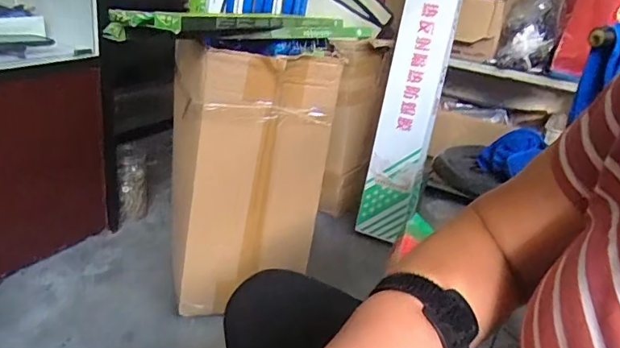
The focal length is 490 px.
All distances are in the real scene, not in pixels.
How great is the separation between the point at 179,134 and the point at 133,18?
33.5 centimetres

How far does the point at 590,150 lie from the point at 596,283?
0.10 meters

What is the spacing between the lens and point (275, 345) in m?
0.54

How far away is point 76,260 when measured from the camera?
1.18 m

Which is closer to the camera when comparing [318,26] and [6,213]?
[318,26]

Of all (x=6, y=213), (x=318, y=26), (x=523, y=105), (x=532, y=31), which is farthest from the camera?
(x=523, y=105)

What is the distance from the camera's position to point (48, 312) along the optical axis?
1.00 meters

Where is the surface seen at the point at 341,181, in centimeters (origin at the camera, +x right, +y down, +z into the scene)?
(9.4, 2.3, 147.5)

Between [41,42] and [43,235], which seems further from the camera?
[43,235]

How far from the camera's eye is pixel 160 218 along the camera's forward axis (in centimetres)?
134.2

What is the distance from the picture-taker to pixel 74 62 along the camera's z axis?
1.07 m

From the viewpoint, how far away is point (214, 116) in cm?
86.4

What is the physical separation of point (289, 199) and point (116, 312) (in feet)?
1.42

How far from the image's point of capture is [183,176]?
3.352 feet

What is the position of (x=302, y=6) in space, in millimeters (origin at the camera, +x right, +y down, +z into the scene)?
(-17, -397, 1160)

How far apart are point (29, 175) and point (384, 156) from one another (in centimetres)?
92.5

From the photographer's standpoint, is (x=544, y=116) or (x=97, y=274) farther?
(x=544, y=116)

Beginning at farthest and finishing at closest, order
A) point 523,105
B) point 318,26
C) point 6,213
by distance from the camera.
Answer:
point 523,105
point 6,213
point 318,26

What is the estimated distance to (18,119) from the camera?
1098 millimetres

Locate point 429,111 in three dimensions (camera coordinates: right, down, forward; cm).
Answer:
(32.2, -16.8, 132.6)

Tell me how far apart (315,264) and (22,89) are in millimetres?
814

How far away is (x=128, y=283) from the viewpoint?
43.67 inches

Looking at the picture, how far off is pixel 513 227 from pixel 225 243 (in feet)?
2.48
